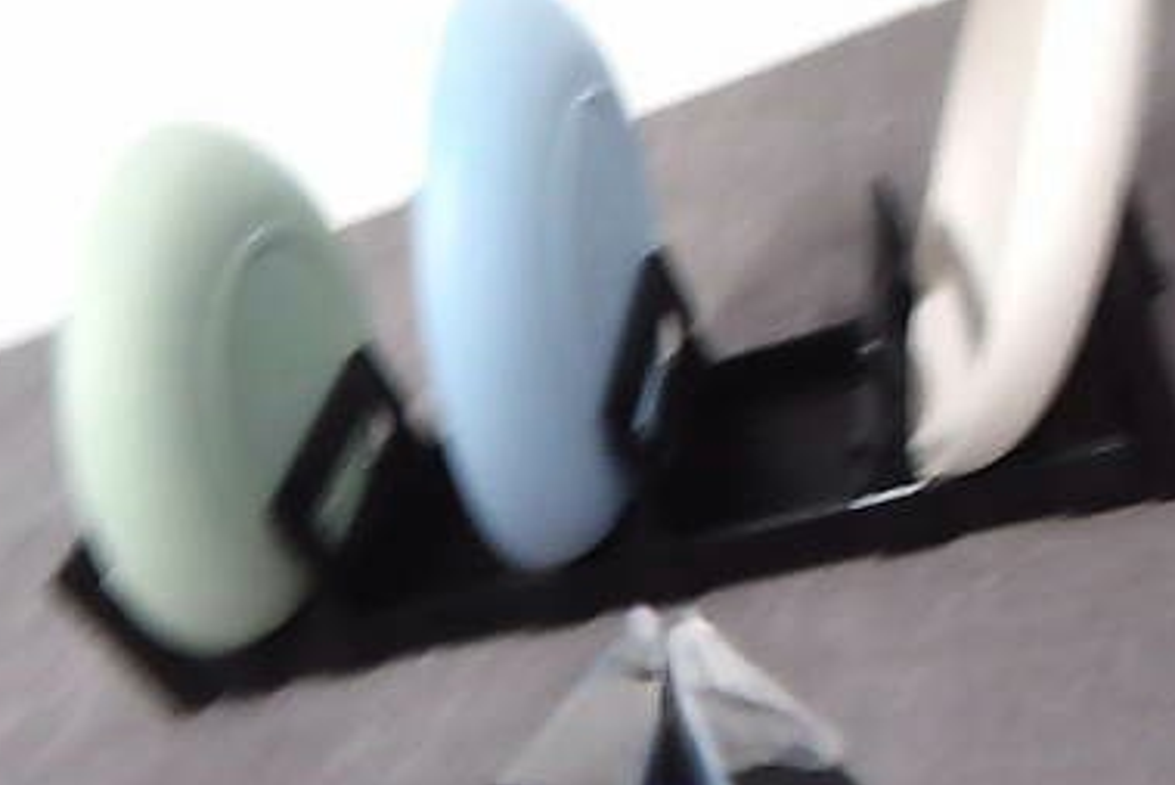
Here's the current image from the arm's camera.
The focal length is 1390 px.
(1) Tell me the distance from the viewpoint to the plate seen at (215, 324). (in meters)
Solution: 0.459 m
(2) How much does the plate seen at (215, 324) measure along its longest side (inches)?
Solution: 6.8 in
